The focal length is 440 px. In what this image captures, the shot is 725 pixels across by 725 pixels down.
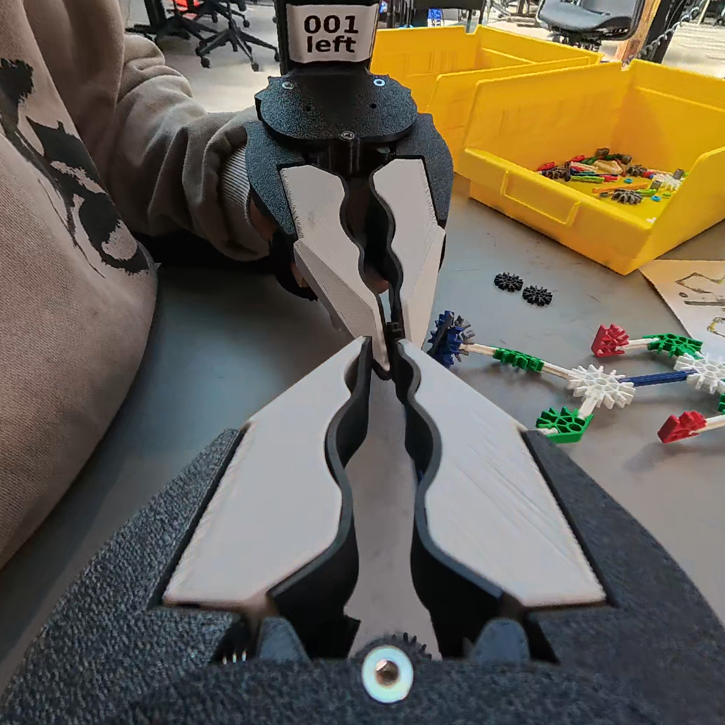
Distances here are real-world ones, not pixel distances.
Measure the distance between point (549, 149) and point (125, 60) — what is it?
42.9cm

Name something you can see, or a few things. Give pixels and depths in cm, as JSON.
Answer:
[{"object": "yellow bin", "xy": [624, 161], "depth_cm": 56.6}, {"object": "rod-and-connector model", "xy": [618, 380], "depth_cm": 26.2}]

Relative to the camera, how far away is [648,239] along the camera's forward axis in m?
0.33

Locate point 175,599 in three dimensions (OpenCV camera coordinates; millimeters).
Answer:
(-27, 34, 63)

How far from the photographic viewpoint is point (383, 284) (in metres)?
0.25

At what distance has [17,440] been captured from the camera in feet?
0.61

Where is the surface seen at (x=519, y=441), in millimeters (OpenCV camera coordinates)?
(34, 17, 90)

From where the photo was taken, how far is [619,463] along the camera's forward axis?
0.761 ft

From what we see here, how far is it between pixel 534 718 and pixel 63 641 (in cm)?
6.0

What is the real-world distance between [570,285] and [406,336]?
259 mm

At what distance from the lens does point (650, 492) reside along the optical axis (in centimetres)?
21.9

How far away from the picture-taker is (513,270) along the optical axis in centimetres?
37.8

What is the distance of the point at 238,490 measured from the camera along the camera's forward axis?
81 millimetres

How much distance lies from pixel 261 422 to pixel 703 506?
236 mm

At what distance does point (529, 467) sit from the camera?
0.275ft
